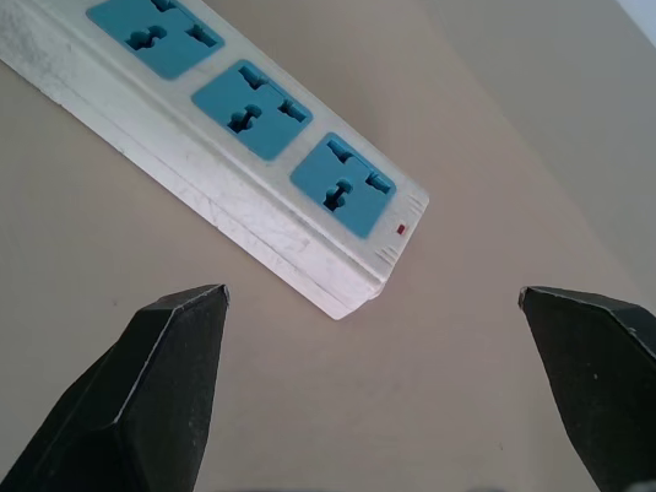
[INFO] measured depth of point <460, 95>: 33.9cm.
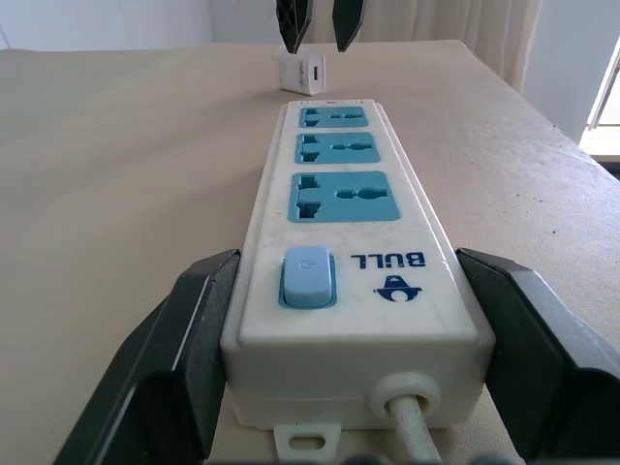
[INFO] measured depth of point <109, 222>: 18.6cm.
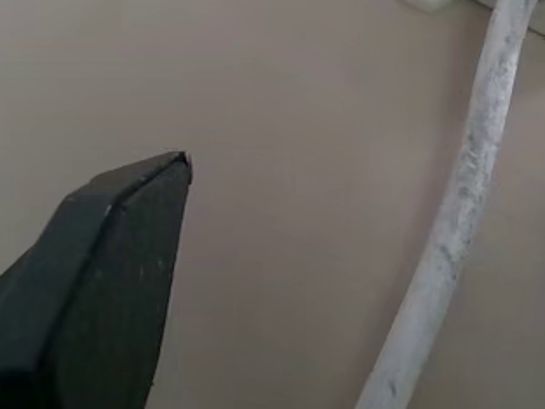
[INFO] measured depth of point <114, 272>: 7.4cm.
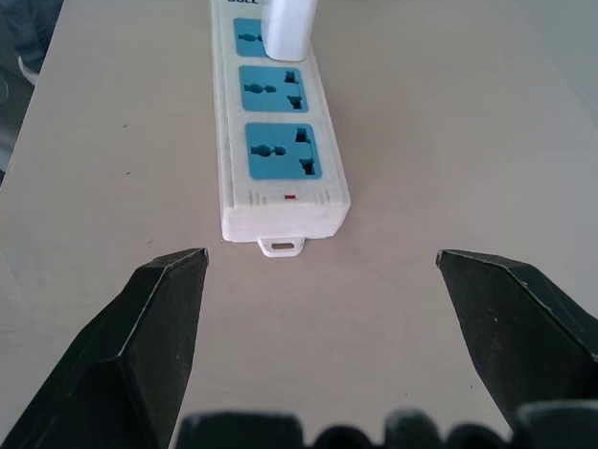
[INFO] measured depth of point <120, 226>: 19.1cm.
